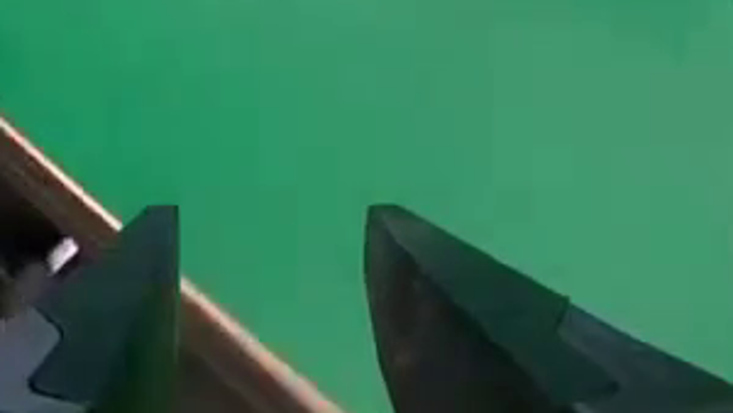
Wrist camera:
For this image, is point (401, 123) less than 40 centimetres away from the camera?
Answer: Yes
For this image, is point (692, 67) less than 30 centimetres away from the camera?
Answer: Yes
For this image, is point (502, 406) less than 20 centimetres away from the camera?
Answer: Yes
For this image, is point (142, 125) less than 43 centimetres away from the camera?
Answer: Yes
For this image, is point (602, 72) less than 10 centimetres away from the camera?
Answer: No
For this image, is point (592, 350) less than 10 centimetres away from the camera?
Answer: Yes
